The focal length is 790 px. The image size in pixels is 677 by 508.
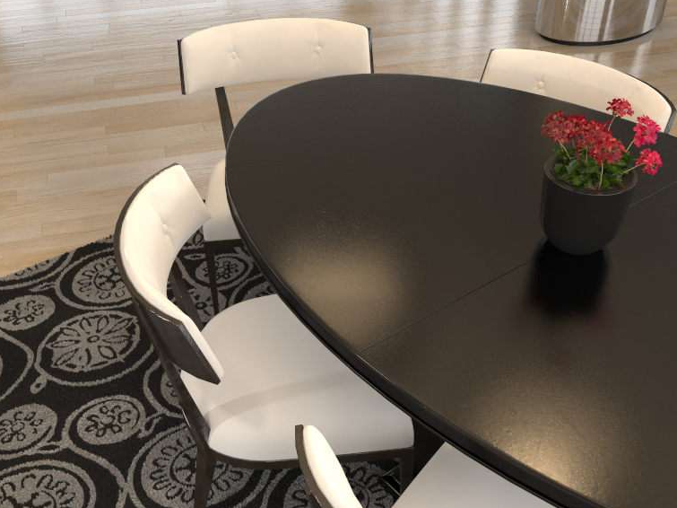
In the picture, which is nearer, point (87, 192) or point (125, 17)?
point (87, 192)

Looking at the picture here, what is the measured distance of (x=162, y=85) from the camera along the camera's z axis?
14.2 feet

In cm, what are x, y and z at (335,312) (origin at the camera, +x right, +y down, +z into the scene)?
(-1, 11, 154)

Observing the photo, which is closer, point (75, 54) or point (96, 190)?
point (96, 190)

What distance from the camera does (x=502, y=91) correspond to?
2.37 metres

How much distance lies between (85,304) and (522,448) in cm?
195

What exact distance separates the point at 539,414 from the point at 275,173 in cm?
96

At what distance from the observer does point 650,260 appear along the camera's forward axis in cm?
167

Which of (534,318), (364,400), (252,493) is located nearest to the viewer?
(534,318)

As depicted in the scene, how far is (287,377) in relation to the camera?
1865 mm

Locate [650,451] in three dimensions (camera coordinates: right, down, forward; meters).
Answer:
(0.50, 0.32, 1.24)

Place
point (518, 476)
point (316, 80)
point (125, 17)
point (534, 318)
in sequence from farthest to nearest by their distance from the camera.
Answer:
point (125, 17)
point (316, 80)
point (534, 318)
point (518, 476)

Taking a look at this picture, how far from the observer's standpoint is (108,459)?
2203 mm

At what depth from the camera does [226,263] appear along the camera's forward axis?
2.99m

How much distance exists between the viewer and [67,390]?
243cm

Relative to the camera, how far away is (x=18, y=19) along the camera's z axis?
5171 millimetres

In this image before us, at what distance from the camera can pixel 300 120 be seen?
7.31 feet

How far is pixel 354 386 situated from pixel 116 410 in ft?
2.95

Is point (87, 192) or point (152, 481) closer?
point (152, 481)

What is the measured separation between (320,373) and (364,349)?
436 millimetres

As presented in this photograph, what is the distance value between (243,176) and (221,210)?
0.54 metres

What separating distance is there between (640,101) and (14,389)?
205 cm

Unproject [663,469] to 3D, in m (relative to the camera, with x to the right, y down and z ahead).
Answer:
(0.51, 0.34, 1.21)
